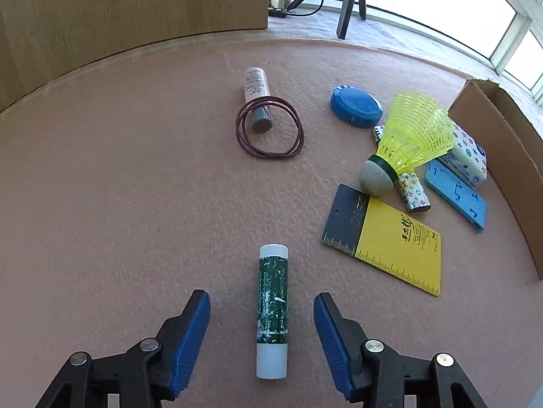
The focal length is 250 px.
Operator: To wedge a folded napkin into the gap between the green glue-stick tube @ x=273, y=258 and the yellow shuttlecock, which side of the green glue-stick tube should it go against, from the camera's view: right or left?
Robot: right
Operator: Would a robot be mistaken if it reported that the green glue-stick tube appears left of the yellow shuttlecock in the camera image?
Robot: no
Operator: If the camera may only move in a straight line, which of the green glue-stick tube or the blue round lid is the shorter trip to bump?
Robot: the green glue-stick tube
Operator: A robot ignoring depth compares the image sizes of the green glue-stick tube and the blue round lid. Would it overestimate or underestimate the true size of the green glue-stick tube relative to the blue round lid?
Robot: overestimate
